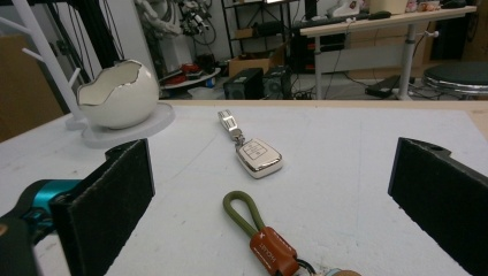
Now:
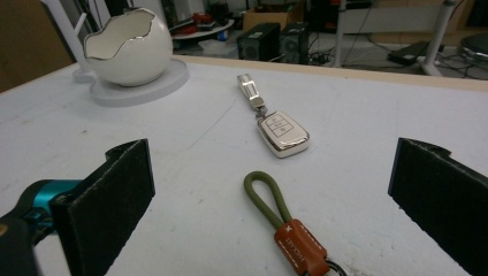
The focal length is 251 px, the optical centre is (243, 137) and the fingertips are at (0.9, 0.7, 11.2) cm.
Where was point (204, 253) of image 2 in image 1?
[185, 267]
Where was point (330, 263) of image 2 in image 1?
[299, 261]
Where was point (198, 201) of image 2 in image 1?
[181, 223]
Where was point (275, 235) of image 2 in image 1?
[250, 243]
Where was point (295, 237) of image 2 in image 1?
[267, 242]
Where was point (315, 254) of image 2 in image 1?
[286, 255]
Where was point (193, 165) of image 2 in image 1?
[177, 191]
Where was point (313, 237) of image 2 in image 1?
[285, 240]
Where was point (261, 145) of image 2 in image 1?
[240, 169]
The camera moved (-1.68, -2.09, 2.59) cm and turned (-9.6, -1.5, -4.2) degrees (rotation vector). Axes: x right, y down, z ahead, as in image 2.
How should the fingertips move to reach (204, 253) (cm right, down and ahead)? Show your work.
Match in image 1: (185, 267)
Lens distortion: small
Without the rotation = (185, 267) rotated by (9.6, 1.5, 4.2) degrees = (188, 213)
Parallax in y = 213 - 253 = -40 px
Pixels from centre = 213 - 137 = 76 px
Depth = (focal length · move down - pixels from centre · move ahead) / parallax = (251 · (-2.09) - 76 · 2.59) / (-40) = (-524.59 - 196.84) / (-40) = -721.43 / (-40) = 18.0 cm
Right of the camera = (x - centre x) · depth / focal length = (204 - 243) · 18.0 / 251 = -2.8 cm
Down from the camera = (y - centre y) · depth / focal length = (253 - 137) · 18.0 / 251 = 8.3 cm
Offset = (right, down, depth) - fingertips = (-2.8, 8.3, 18.0) - (0.9, 0.7, 11.2) = (-3.7, 7.6, 6.8) cm
Between the fingers? no
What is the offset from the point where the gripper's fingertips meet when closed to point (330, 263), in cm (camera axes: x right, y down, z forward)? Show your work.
Match in image 1: (299, 261)
Lens distortion: small
Without the rotation = (299, 261) rotated by (9.6, 1.5, 4.2) degrees = (295, 216)
Parallax in y = 216 - 263 = -47 px
Pixels from centre = 216 - 137 = 79 px
Depth = (focal length · move down - pixels from centre · move ahead) / parallax = (251 · (-2.09) - 79 · 2.59) / (-47) = (-524.59 - 204.61) / (-47) = -729.2 / (-47) = 15.5 cm
Right of the camera = (x - centre x) · depth / focal length = (330 - 243) · 15.5 / 251 = 5.4 cm
Down from the camera = (y - centre y) · depth / focal length = (263 - 137) · 15.5 / 251 = 7.8 cm
Offset = (right, down, depth) - fingertips = (5.4, 7.8, 15.5) - (0.9, 0.7, 11.2) = (4.5, 7.1, 4.3) cm
Between the fingers? no
